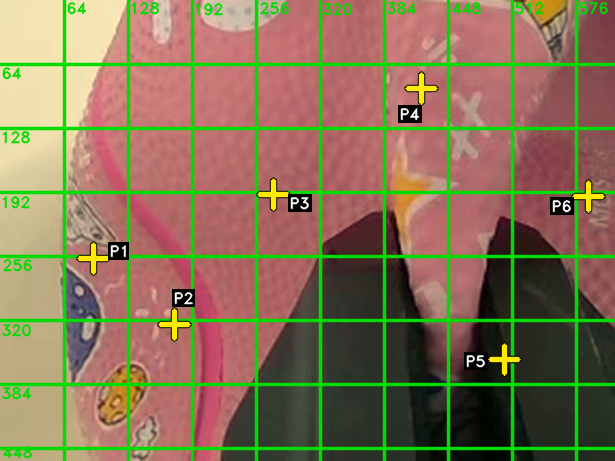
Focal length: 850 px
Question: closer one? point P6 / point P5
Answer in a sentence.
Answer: Weighing point P6 against point P5 for camera distance, the nearer is point P5.

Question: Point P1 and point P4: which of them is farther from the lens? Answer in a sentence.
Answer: Of point P1 and point P4, the one sitting further away is point P1.

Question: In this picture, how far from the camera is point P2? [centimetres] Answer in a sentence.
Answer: Along the camera's viewing axis, point P2 is 13.4 cm out.

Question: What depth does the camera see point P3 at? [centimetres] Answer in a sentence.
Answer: The distance between the camera and point P3 comes out to 11.8 cm.

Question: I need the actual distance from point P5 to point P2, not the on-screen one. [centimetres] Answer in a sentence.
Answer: The estimated distance from point P2 to point P5 is 7.6 cm.

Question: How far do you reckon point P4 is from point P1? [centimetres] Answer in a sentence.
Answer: Point P4 and point P1 are 8.5 cm apart.

